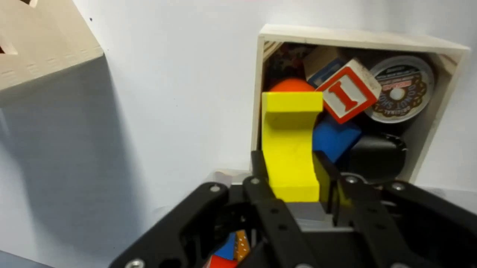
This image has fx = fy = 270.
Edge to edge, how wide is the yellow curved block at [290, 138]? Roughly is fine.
31 millimetres
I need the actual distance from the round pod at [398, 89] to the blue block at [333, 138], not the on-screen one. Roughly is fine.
56 millimetres
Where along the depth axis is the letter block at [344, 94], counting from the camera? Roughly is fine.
183 millimetres
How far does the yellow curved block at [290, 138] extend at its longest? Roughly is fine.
63 millimetres
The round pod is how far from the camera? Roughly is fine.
196 millimetres
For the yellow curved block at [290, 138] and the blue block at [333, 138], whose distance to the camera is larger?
the blue block
